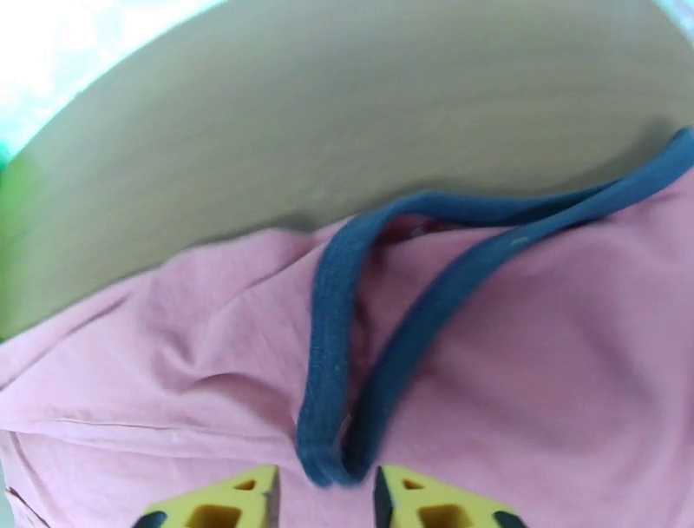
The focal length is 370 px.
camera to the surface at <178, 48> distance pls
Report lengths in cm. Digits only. 24.8
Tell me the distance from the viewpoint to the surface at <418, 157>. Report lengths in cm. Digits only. 16.5
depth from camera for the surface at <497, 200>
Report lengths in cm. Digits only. 14.7
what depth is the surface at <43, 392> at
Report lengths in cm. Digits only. 21.7
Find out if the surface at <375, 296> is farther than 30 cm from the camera No.
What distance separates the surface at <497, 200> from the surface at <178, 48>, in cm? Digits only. 29.5
